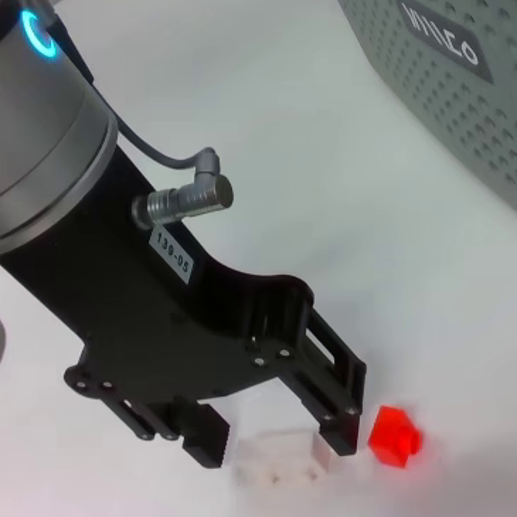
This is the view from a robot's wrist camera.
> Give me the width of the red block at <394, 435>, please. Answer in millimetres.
About 19mm
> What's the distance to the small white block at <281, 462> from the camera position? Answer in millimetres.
About 315mm
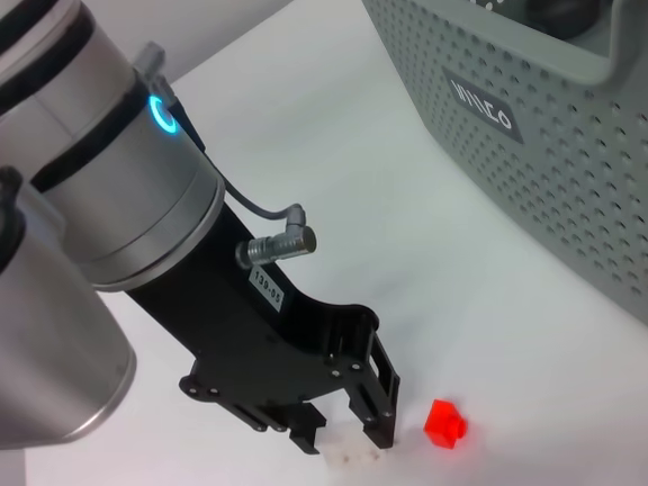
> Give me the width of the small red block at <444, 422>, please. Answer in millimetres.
About 19mm
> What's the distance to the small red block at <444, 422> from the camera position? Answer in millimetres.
About 300mm
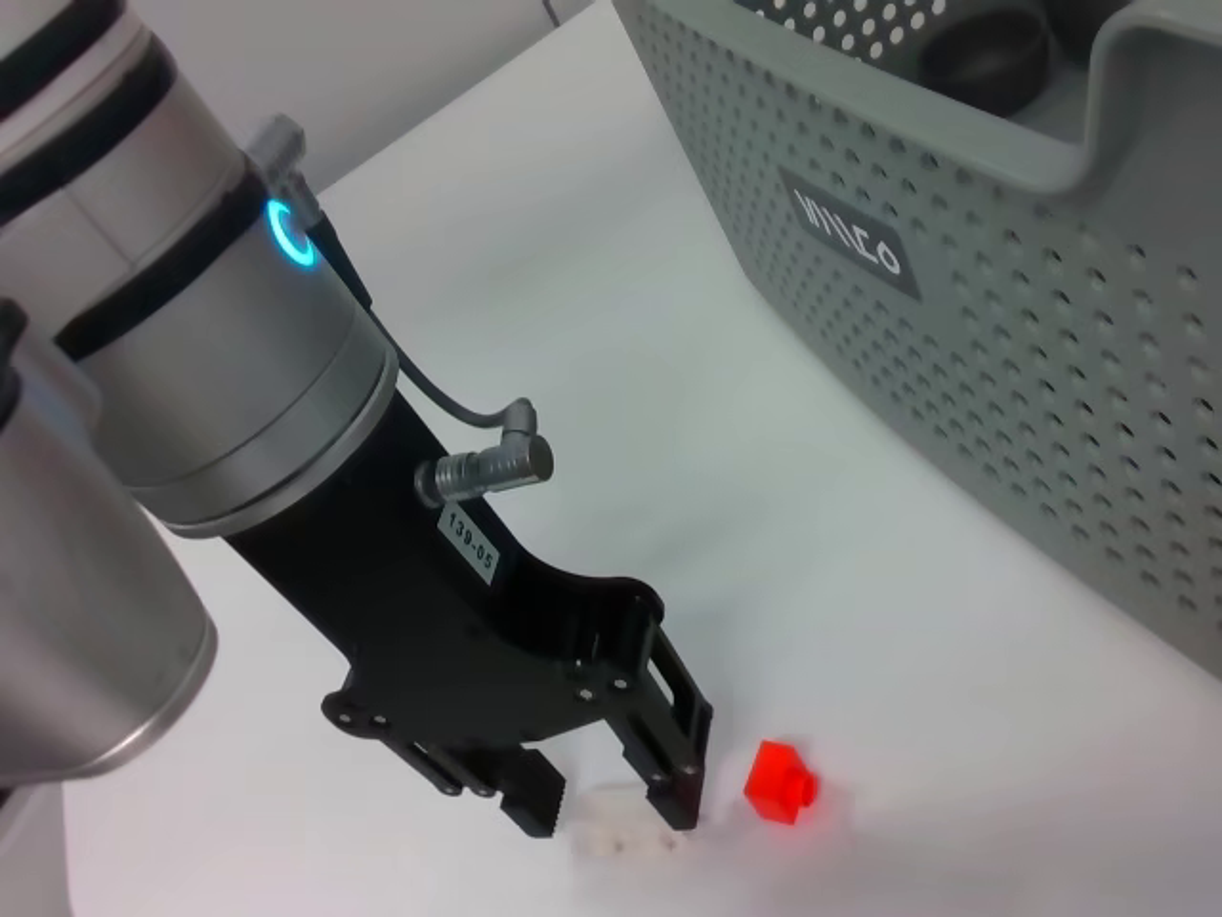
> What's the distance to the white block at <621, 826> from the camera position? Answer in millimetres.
About 323mm
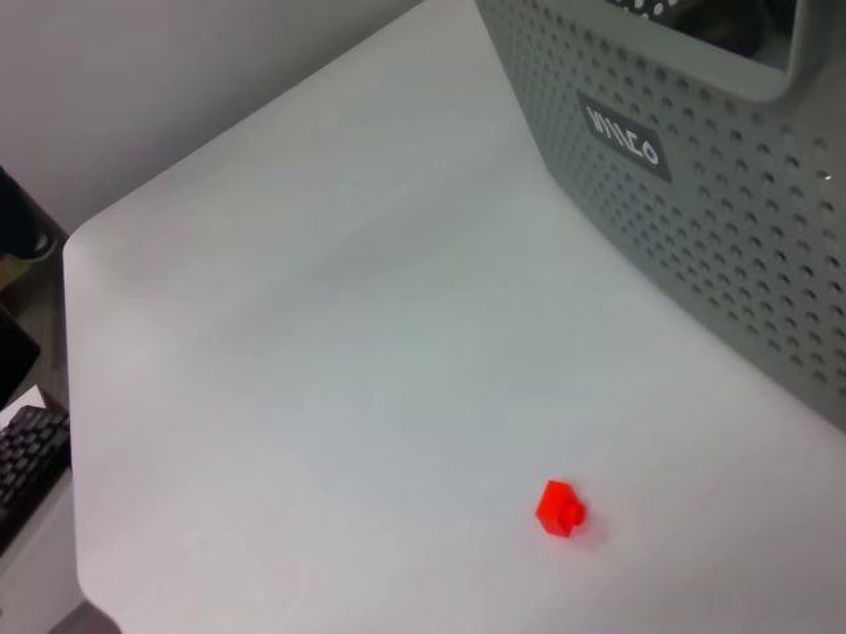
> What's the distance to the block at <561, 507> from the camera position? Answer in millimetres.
About 305mm
